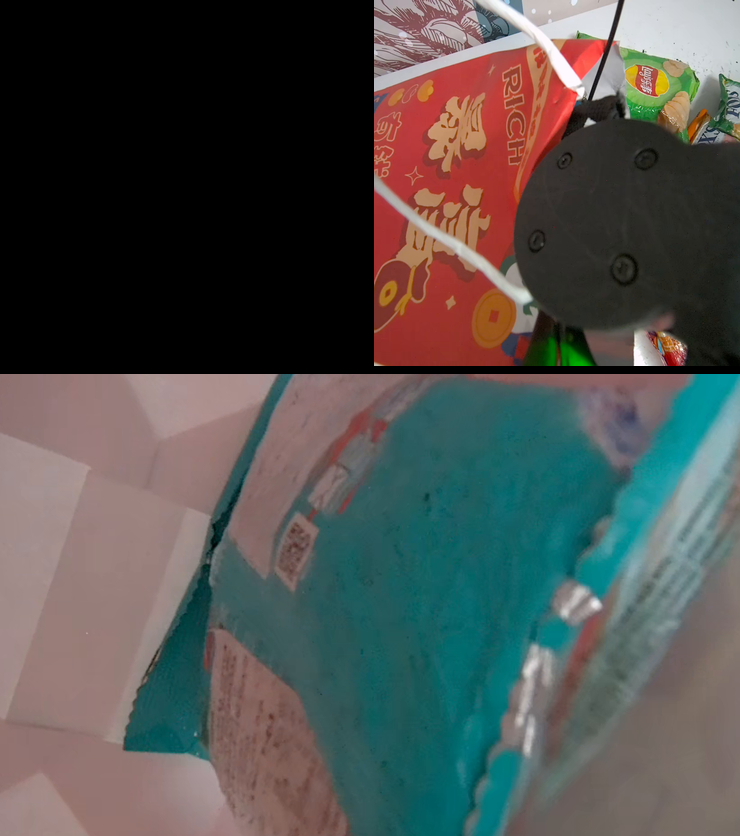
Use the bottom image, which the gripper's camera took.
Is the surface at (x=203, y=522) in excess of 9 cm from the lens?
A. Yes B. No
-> A
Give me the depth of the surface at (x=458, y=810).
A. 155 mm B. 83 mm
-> B
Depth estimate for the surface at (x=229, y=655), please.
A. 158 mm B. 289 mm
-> A
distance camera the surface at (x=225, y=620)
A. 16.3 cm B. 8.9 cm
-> A
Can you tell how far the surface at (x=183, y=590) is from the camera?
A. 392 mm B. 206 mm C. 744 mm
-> B
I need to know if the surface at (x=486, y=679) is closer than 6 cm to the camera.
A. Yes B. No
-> B
